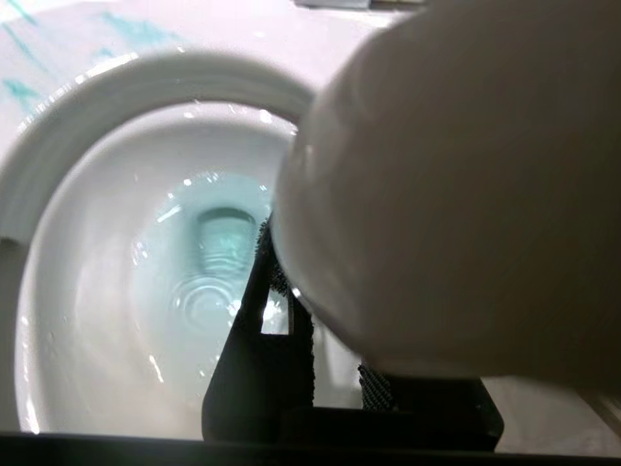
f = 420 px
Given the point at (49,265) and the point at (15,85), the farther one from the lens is the point at (49,265).
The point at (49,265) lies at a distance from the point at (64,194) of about 60 mm.
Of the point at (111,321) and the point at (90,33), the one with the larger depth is the point at (111,321).
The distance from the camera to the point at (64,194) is 337 mm.
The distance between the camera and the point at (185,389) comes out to 389 mm.
